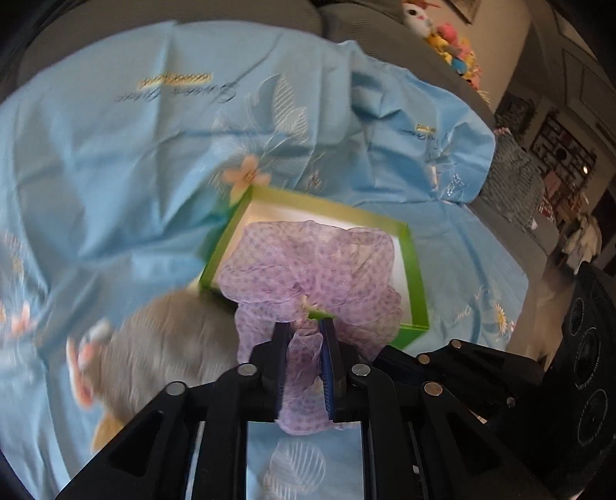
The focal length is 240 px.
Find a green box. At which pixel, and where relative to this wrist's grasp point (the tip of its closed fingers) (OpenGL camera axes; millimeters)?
(414,277), offset (157, 13, -186)

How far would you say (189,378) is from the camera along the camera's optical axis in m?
0.16

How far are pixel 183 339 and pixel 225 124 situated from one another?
269 millimetres

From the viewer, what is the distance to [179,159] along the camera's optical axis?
265mm

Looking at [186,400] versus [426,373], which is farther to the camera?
[426,373]

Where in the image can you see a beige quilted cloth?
(166, 346)

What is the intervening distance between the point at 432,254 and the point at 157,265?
20.62 inches

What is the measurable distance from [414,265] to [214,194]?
0.31 m

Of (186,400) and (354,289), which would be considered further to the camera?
(354,289)

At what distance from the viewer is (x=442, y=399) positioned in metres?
0.06

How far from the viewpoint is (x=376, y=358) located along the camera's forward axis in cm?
12.8

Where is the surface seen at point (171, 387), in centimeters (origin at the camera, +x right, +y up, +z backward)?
(-5.0, -4.7, -6.9)

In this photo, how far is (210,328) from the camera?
0.19m

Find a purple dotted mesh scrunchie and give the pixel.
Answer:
[316, 269]

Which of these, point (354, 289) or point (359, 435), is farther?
point (359, 435)

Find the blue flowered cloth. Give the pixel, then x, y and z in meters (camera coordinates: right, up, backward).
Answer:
[115, 162], at (-0.248, 0.131, -0.214)

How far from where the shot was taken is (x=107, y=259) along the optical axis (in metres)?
0.28

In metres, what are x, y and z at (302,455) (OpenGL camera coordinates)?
(-0.004, -0.208, -0.194)

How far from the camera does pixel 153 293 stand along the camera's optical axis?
28.4 centimetres

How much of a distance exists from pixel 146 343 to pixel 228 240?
0.18 meters

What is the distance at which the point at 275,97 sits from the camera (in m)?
0.28
